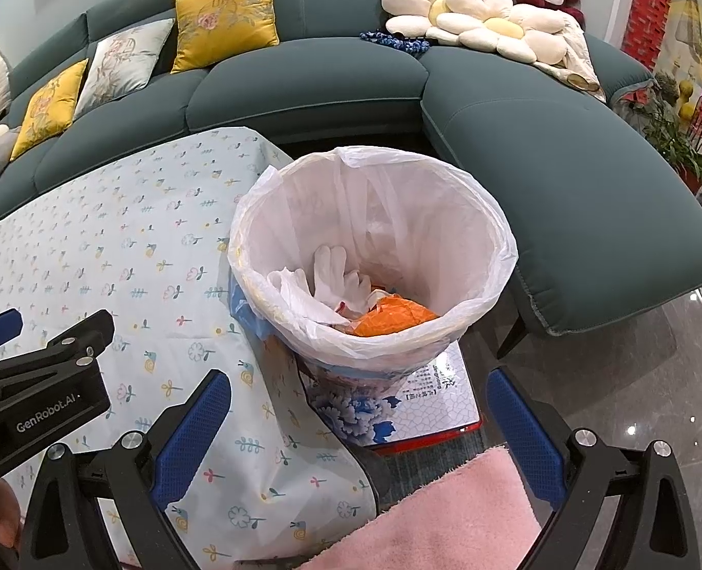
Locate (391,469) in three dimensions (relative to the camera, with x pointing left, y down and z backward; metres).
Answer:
(-0.079, 0.370, -0.557)

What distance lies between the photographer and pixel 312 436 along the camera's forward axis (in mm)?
290

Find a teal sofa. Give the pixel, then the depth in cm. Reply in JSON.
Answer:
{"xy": [317, 79], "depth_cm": 72.9}

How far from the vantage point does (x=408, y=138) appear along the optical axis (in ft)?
3.52

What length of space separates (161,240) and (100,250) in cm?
10.6

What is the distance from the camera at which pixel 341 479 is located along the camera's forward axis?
243mm

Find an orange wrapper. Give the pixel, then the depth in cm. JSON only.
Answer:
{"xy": [390, 317], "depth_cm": 34.6}

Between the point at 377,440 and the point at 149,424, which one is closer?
the point at 149,424

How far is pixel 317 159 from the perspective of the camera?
0.34m

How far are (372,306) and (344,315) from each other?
0.04 metres

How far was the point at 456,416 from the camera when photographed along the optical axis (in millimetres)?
423

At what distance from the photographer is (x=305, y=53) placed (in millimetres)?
787

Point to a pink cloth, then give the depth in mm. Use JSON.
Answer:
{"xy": [408, 528], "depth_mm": 158}

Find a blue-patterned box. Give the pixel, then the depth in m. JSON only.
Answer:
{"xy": [424, 400], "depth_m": 0.440}

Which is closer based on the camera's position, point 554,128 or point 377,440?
point 377,440

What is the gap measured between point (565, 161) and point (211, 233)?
596mm

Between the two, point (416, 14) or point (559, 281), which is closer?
point (559, 281)

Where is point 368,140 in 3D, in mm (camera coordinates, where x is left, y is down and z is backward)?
(-62, -514, -1053)

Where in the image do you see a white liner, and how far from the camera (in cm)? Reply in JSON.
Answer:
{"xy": [490, 227], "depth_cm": 28.3}

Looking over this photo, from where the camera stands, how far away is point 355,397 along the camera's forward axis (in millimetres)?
441

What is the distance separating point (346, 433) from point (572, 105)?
3.030 ft

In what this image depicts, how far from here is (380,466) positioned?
1.043 feet
